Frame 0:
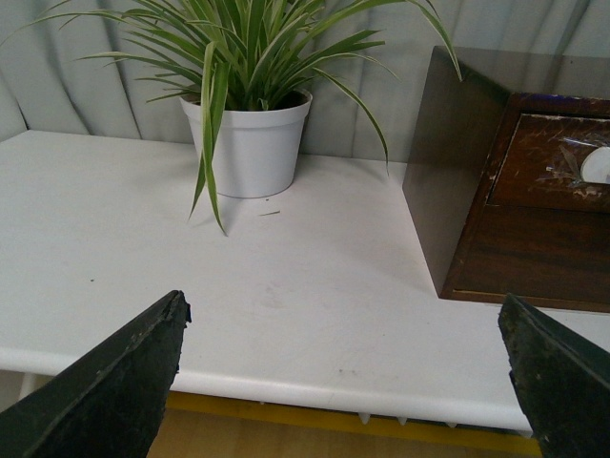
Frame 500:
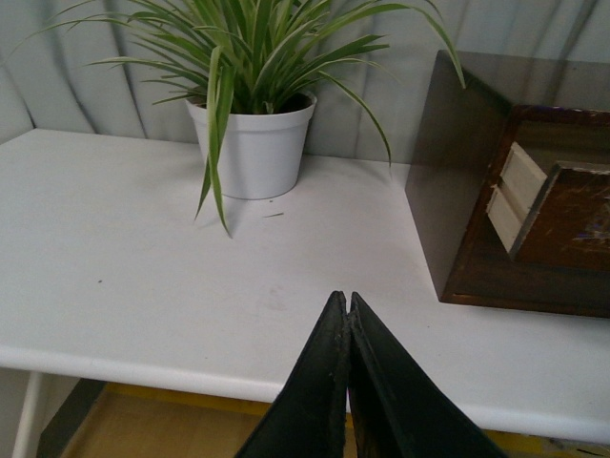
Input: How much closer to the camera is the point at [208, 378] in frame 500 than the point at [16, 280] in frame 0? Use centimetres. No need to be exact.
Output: 8
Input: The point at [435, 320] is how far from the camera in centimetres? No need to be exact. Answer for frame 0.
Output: 37
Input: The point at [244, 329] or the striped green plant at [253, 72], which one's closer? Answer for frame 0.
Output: point at [244, 329]
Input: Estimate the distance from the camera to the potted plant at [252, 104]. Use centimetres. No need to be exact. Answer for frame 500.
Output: 51
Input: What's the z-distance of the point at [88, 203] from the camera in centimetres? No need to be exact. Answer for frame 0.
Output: 53
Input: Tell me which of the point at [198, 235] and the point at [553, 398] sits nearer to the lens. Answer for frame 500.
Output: point at [553, 398]
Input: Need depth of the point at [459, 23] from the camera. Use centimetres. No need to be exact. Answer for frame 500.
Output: 53
